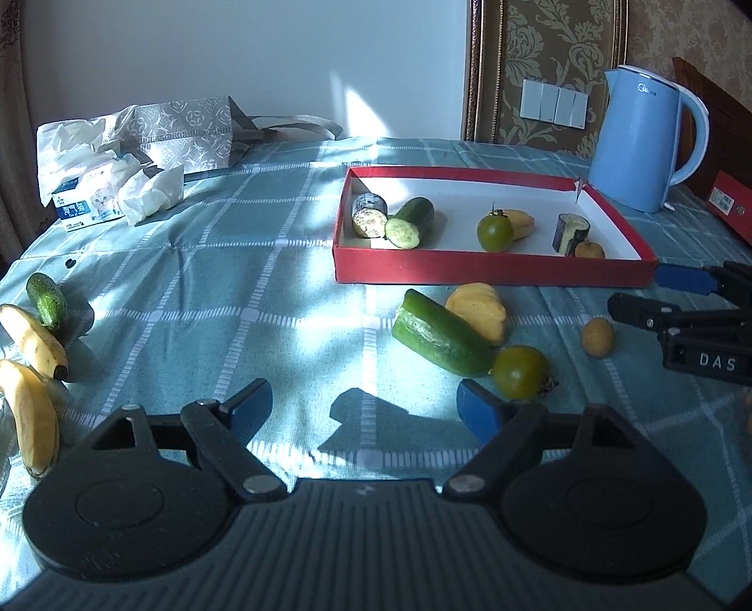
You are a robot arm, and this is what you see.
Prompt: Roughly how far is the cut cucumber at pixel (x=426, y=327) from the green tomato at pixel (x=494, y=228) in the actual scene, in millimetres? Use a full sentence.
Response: The estimated distance from the green tomato at pixel (x=494, y=228) to the cut cucumber at pixel (x=426, y=327) is 139 mm.

